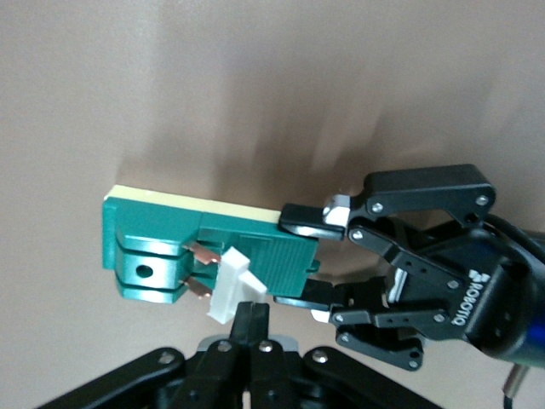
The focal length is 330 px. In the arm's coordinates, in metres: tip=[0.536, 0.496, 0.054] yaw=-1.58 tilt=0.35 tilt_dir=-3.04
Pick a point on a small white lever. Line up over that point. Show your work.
Small white lever: at (228, 285)
Where the gripper would land: (253, 281)
Gap right in the picture: about -0.011 m
Gap up in the picture: about 0.023 m
Picture right, in the arm's axes = (cos(yaw), sin(yaw)) = (cos(-1.58), sin(-1.58)) = (-0.009, -1.000)
Picture up, in the arm's axes = (-sin(yaw), cos(yaw)) = (1.000, -0.009)
Move = gap right * picture right + gap up * picture up = -0.011 * (-0.009, -1.000) + 0.023 * (1.000, -0.009) = (0.023, 0.011) m
New position = tip + move = (0.536, 0.496) + (0.023, 0.011) = (0.559, 0.507) m
Length of the move = sqrt(0.023^2 + 0.011^2) = 0.025 m
Lined up before moving (within 0.02 m)? 0.025 >= 0.02, so no
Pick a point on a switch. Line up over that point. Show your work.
Switch: at (152, 246)
Where the gripper would land: (253, 281)
Gap right in the picture: about -0.047 m
Gap up in the picture: about 0.039 m
Picture right, in the arm's axes = (cos(yaw), sin(yaw)) = (cos(-1.58), sin(-1.58)) = (-0.009, -1.000)
Picture up, in the arm's axes = (-sin(yaw), cos(yaw)) = (1.000, -0.009)
Move = gap right * picture right + gap up * picture up = -0.047 * (-0.009, -1.000) + 0.039 * (1.000, -0.009) = (0.039, 0.047) m
New position = tip + move = (0.536, 0.496) + (0.039, 0.047) = (0.575, 0.543) m
Length of the move = sqrt(0.039^2 + 0.047^2) = 0.061 m
Lined up before moving (within 0.02 m)? 0.061 >= 0.02, so no
